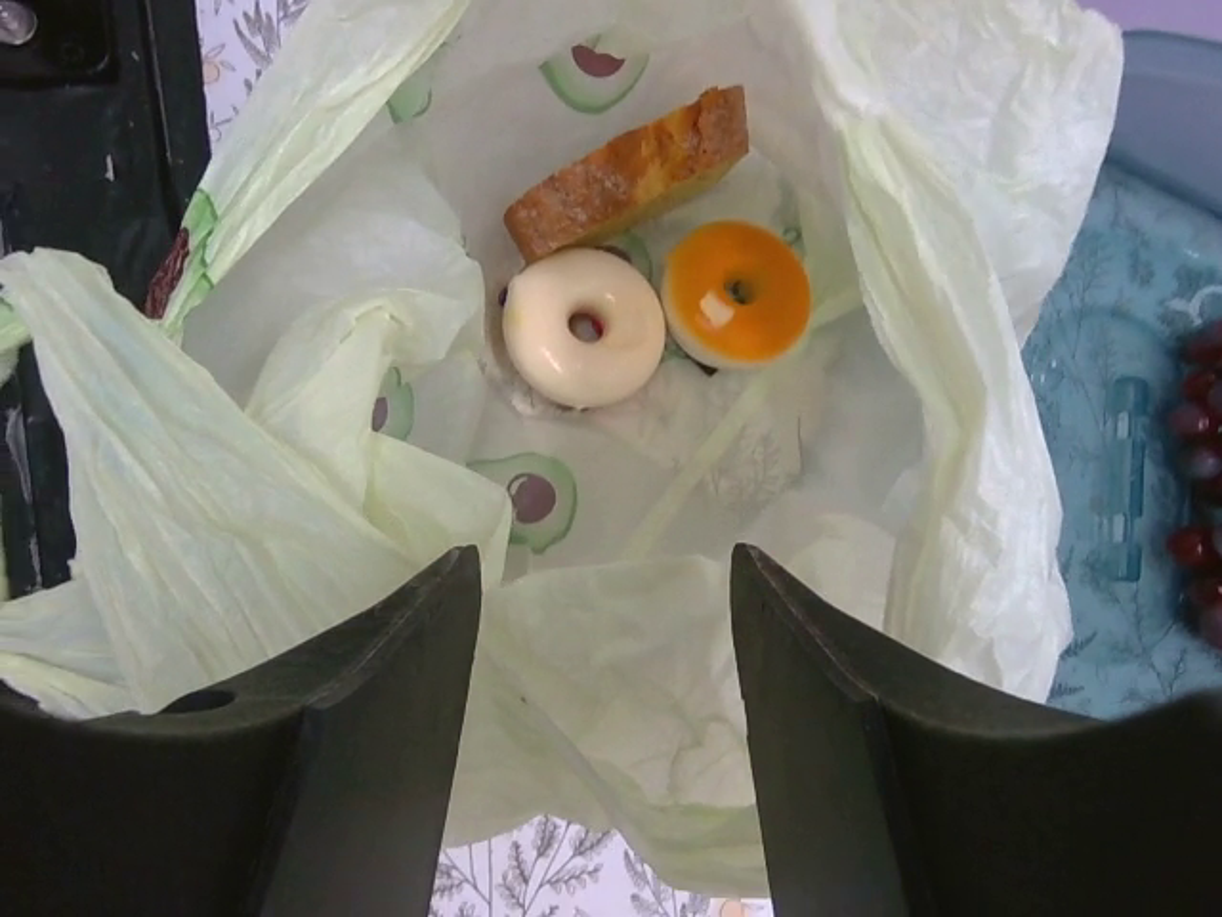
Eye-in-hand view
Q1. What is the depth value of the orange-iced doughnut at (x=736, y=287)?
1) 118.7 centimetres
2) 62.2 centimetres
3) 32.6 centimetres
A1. 3) 32.6 centimetres

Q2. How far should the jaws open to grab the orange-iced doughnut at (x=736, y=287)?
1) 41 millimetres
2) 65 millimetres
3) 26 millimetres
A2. 2) 65 millimetres

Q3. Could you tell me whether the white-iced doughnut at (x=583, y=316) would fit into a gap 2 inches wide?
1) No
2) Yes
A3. 1) No

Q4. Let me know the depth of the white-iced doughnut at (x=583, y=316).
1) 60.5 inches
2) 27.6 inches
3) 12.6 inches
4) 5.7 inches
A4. 3) 12.6 inches

